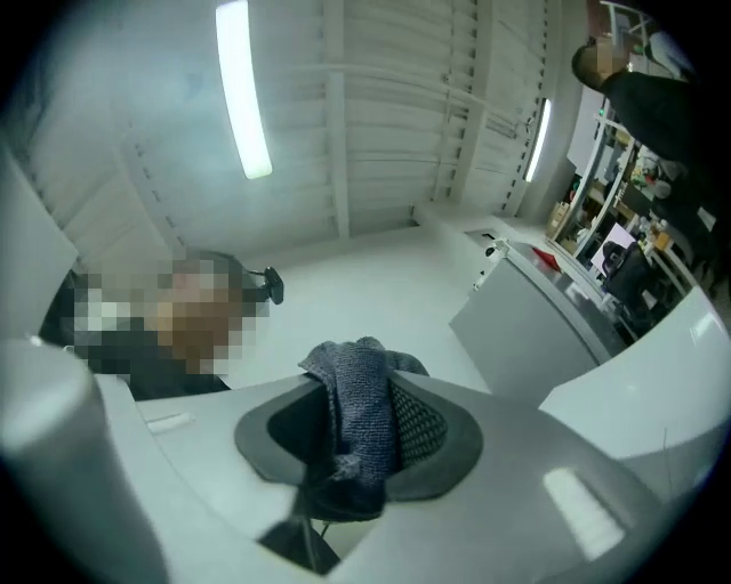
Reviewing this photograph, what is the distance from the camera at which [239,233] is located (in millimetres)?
1313

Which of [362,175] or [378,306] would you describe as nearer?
[378,306]

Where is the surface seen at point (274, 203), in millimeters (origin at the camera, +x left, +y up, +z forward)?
(757, 720, 1274)

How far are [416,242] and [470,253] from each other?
47.8 cm

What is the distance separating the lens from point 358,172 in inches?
52.98

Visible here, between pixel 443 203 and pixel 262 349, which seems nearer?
pixel 262 349

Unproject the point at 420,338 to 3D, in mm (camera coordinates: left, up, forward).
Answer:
(-320, -281, 952)

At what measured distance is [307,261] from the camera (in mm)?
1331

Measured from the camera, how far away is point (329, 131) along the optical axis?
1.013 meters

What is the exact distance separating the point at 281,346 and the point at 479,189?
9.161 feet

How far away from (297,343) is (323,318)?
0.212 meters

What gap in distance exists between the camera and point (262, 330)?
37.45 inches

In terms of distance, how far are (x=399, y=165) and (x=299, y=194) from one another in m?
0.943

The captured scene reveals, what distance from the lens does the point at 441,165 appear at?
1526mm

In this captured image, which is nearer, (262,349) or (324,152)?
(262,349)

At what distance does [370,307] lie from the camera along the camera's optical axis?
3.546 feet

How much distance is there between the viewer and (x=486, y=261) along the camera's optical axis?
3.782 ft

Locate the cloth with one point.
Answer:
(363, 439)
